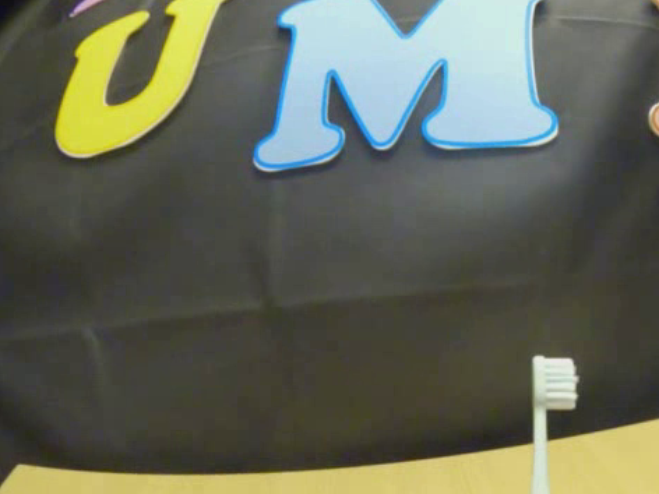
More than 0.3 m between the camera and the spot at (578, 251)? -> Yep.
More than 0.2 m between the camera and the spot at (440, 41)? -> Yep.
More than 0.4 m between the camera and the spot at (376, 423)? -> Yep.
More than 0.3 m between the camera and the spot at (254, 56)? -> Yep.
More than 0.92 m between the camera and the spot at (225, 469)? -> Nope.
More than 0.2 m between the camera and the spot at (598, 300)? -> Yep.
